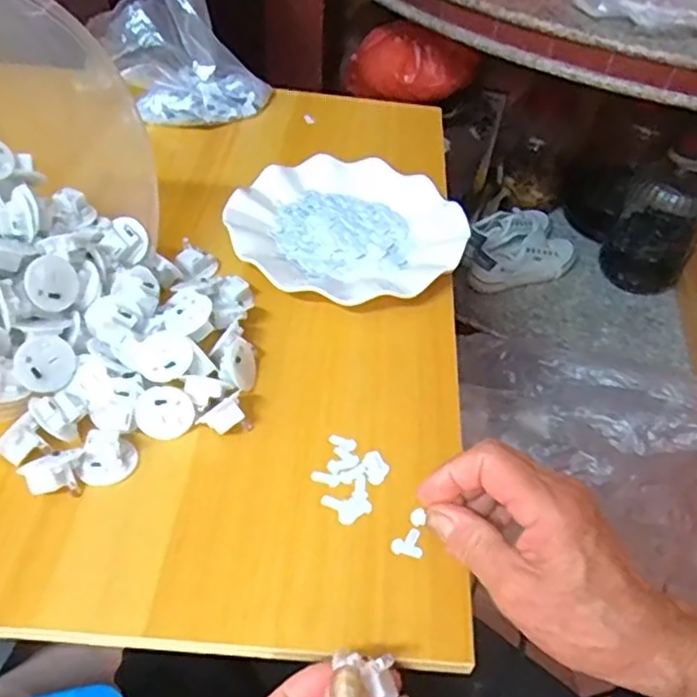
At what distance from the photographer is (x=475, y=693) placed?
1.433ft

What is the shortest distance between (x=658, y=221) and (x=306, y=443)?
1.062m

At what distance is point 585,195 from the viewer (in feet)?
4.900

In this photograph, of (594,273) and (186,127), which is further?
(594,273)

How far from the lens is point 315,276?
51.0 cm

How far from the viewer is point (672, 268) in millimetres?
1241

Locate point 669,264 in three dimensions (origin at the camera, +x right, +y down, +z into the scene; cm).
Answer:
(61.5, -16.1, 124.3)

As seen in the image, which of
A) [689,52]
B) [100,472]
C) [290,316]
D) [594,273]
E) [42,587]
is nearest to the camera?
[42,587]

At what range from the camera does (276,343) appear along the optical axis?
0.463 metres

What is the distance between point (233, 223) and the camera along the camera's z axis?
1.708 ft

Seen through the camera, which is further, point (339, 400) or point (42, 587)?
point (339, 400)

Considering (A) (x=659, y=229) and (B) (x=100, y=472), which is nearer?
(B) (x=100, y=472)

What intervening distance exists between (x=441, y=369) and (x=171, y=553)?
8.30 inches

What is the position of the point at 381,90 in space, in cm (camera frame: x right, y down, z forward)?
(5.8, -45.4, 116.4)

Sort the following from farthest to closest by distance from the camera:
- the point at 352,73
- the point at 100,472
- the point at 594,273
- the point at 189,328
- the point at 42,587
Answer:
the point at 594,273, the point at 352,73, the point at 189,328, the point at 100,472, the point at 42,587

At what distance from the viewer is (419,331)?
0.477 m

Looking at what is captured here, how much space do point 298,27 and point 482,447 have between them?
111.4cm

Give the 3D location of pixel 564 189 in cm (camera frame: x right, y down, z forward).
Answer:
(49.8, -36.5, 150.5)

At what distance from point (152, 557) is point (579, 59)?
2.671ft

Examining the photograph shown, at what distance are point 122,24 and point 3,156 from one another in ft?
0.848

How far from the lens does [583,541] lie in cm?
28.9

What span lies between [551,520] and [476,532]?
45 mm

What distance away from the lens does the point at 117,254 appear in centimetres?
45.2
